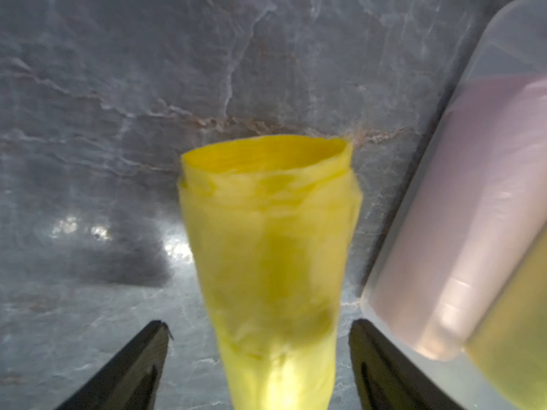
Input: Which one is more in the foreground, the surface at (339, 359) or the surface at (169, 44)?
(A) the surface at (169, 44) (B) the surface at (339, 359)
Output: A
Input: Depth of the surface at (371, 30) from the viewer?
(A) 8.2 in (B) 2.6 in (C) 3.8 in (D) 5.6 in
Output: C
Input: How far are the surface at (101, 80) and the surface at (169, 44) from each other?
Output: 1.0 in
Input: checking depth order, the surface at (429, 128) or the surface at (219, 64) nearer the camera?
(A) the surface at (429, 128) (B) the surface at (219, 64)
Output: B
Input: Depth-wise, which is further back, the surface at (493, 307) or the surface at (101, 80)?
(A) the surface at (493, 307) (B) the surface at (101, 80)
Output: A
